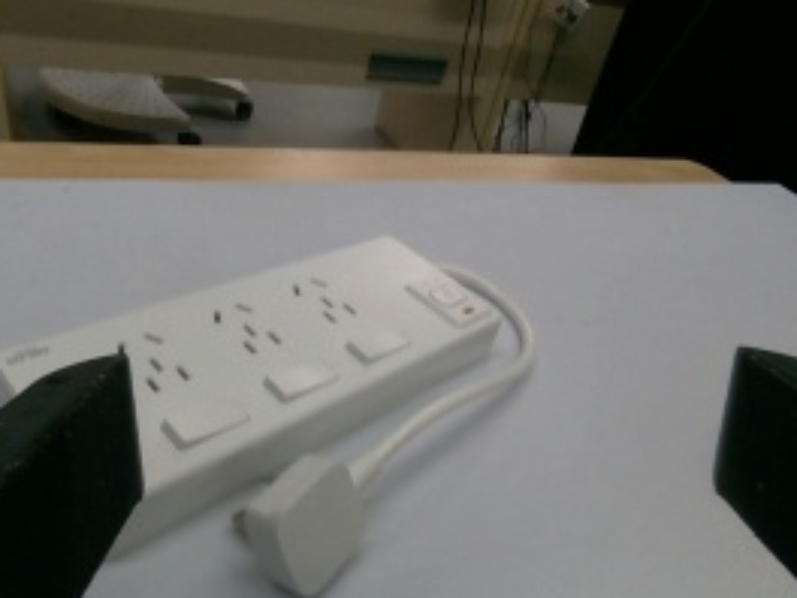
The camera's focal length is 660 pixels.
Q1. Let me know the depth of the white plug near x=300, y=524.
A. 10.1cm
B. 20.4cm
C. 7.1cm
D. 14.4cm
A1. B

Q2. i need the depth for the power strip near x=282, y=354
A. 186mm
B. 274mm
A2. B

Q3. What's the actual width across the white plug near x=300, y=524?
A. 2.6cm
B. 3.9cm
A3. B

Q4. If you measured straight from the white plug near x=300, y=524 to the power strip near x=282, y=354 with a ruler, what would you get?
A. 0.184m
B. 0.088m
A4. B

